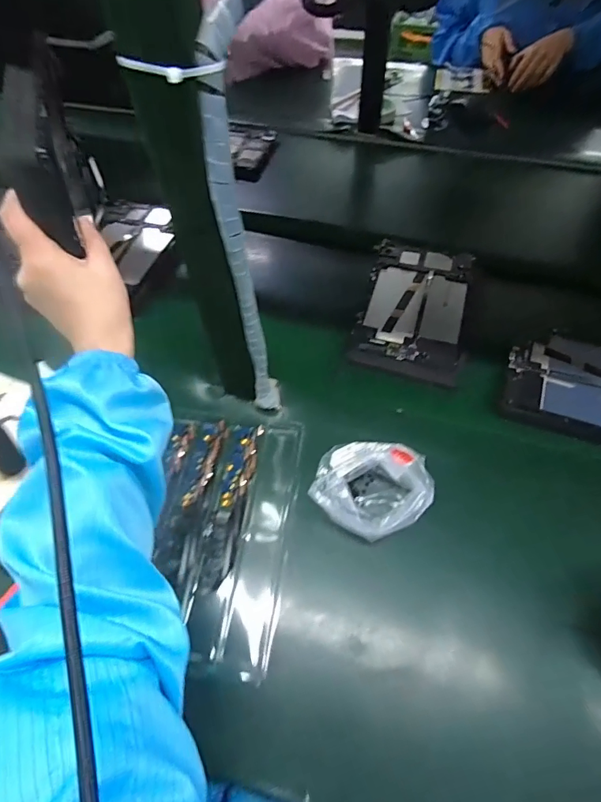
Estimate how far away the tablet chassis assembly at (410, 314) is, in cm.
64.1
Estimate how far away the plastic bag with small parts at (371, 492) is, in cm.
46.7
